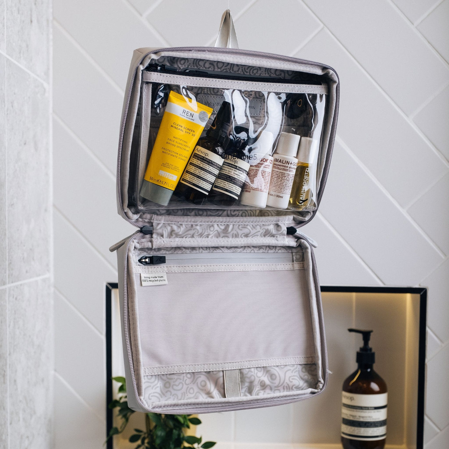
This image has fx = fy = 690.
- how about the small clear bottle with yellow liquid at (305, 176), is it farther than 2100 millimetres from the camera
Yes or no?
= No.
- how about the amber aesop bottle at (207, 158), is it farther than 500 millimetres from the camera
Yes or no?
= Yes.
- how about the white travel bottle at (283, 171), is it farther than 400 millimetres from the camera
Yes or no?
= Yes.
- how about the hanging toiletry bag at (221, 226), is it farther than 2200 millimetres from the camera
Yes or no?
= No.
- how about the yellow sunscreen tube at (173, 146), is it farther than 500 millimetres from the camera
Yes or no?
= Yes.
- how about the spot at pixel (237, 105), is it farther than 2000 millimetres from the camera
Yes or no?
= No.
